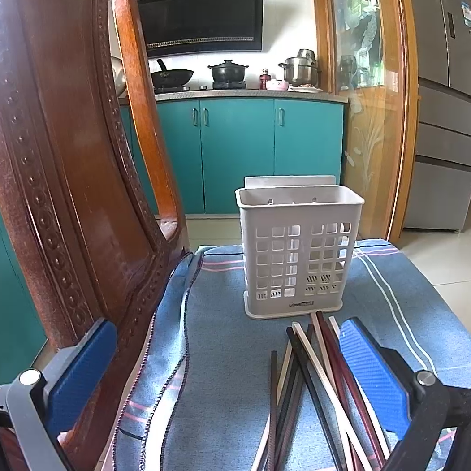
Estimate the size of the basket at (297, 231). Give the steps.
Physical size ≈ 16.4 cm
Opposite edges: (298, 185), (309, 312)
Size in the image = √((309 - 298)² + (312 - 185)²) = 127 px
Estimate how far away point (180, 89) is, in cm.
146.9
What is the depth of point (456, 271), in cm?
110.2
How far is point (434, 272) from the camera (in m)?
1.112
